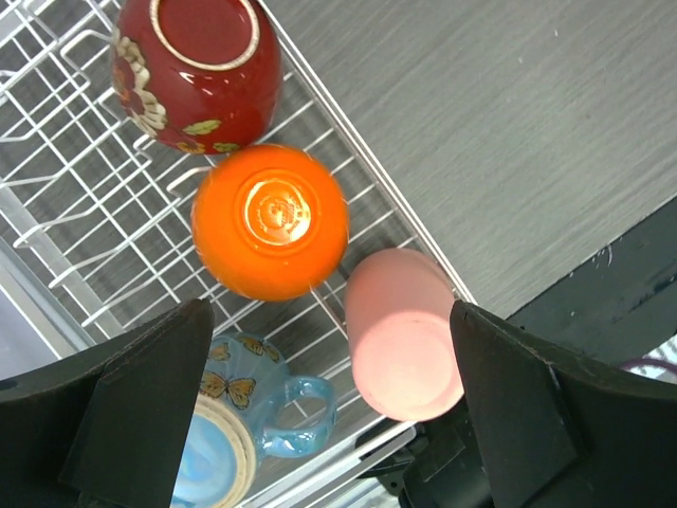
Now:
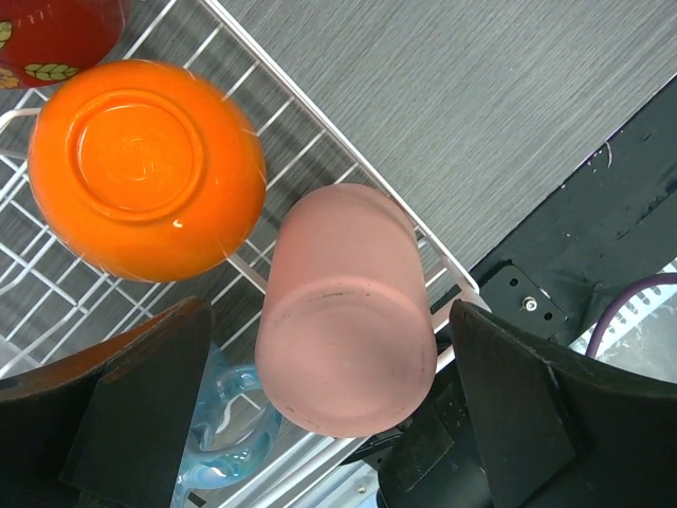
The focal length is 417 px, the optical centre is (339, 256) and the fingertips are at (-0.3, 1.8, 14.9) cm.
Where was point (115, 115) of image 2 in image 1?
[270, 184]
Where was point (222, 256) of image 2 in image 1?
[308, 288]
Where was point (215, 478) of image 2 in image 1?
[287, 450]
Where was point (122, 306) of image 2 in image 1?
[216, 316]
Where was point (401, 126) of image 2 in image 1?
[449, 211]
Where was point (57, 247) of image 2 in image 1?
[182, 263]
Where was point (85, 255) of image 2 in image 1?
[224, 273]
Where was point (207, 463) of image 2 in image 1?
[283, 436]
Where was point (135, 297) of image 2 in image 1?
[228, 311]
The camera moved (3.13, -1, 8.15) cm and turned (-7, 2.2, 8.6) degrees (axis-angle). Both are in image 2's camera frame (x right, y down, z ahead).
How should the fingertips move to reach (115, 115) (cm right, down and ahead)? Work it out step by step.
Match in image 1: (270, 184)
Lens distortion: small
With the camera's turn undone = (270, 184) rotated by (7, -2.2, -8.6) degrees = (237, 142)
Shift in x = 237 - 115 = 122 px
Pixels from centre = 237 - 339 = -102 px
Depth = (focal length * move right - pixels from centre * move ahead) / shift = (417 * 3.13 - (-102) * 8.15) / 122 = (1305.21 - (-831.3)) / 122 = 2136.51 / 122 = 17.5 cm
Right of the camera = (x - centre x) * depth / focal length = (115 - 339) * 17.5 / 417 = -9.4 cm
Down from the camera = (y - centre y) * depth / focal length = (115 - 256) * 17.5 / 417 = -5.9 cm
From the fingertips = (right, down, depth) - fingertips = (-9.4, -5.9, 17.5) - (-0.3, 1.8, 14.9) = (-9.1, -7.7, 2.6) cm
Between the fingers? no
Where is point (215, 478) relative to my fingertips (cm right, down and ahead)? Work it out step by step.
Match in image 1: (287, 450)
Lens distortion: small
With the camera's turn undone = (287, 450) rotated by (7, -2.2, -8.6) degrees = (298, 398)
Shift in x = 298 - 215 = 83 px
Pixels from centre = 298 - 339 = -41 px
Depth = (focal length * move right - pixels from centre * move ahead) / shift = (417 * 3.13 - (-41) * 8.15) / 83 = (1305.21 - (-334.15)) / 83 = 1639.36 / 83 = 19.8 cm
Right of the camera: about -6.0 cm
Down from the camera: about 10.7 cm
From the fingertips = (right, down, depth) - fingertips = (-6.0, 10.7, 19.8) - (-0.3, 1.8, 14.9) = (-5.7, 8.9, 4.9) cm
Between the fingers? no
